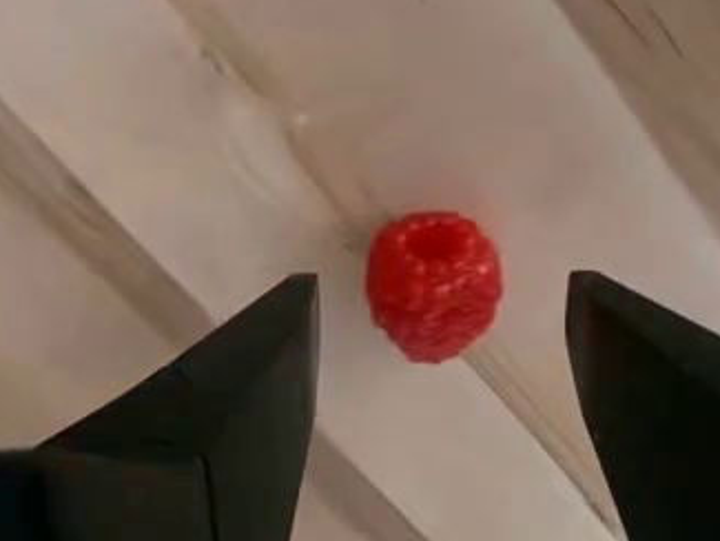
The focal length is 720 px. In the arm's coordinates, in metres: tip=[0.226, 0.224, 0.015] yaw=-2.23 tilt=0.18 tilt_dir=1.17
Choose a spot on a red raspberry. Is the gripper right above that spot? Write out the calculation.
Red raspberry: at (435, 287)
Spot straight below the gripper: (458, 270)
Error right in the picture ≈ -0.004 m
Error up in the picture ≈ -0.003 m
Picture right, in the arm's axes = (cos(yaw), sin(yaw)) = (cos(-2.23), sin(-2.23)) = (-0.612, -0.790)
Picture up, in the arm's axes = (-sin(yaw), cos(yaw)) = (0.790, -0.612)
Move = error right × picture right + error up × picture up = -0.004 × (-0.612, -0.790) + (-0.003) × (0.790, -0.612) = (0.000, 0.005) m
Goal = tip + move = (0.226, 0.224) + (0.000, 0.005) = (0.226, 0.229) m
Length of the move = √(0.000² + 0.005²) = 0.005 m
Lined up (within 0.02 m)? 0.005 < 0.02, so yes
